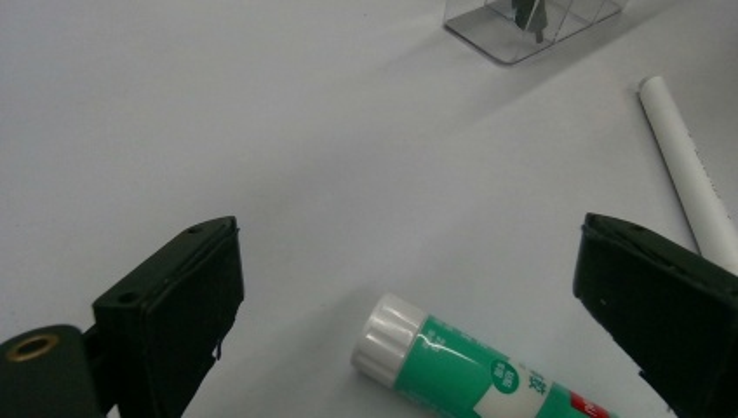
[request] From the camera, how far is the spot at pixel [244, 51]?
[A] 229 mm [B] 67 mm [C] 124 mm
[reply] [A] 229 mm
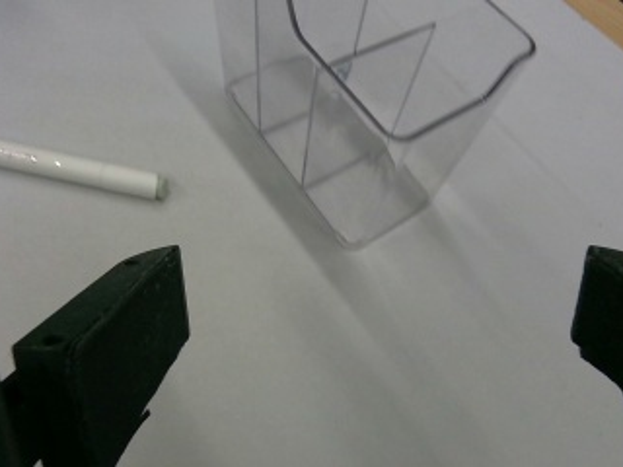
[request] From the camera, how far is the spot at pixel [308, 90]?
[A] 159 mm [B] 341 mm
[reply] [A] 159 mm
